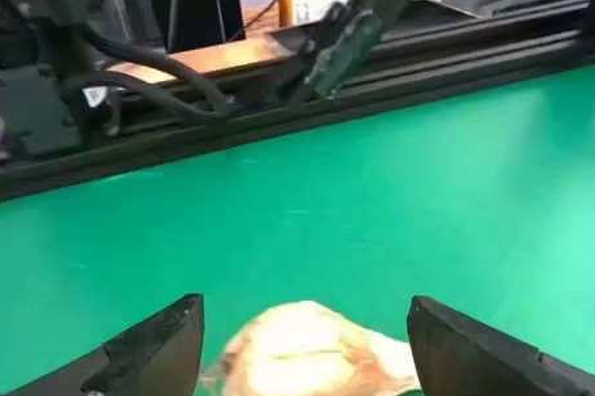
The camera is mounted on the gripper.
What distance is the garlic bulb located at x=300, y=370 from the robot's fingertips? 15 mm
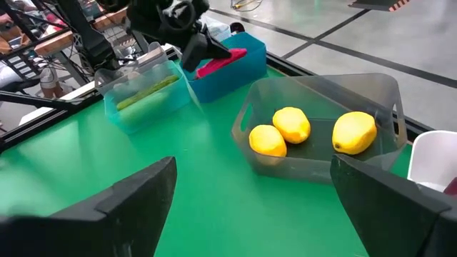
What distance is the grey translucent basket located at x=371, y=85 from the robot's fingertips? 292 mm
